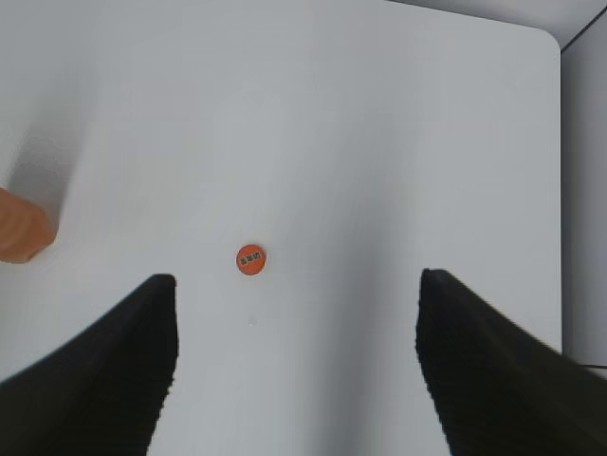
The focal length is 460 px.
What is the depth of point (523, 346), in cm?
8.3
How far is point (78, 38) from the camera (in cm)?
51.9
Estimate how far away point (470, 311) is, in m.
0.095
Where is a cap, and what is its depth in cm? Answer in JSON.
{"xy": [250, 258], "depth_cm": 46.2}
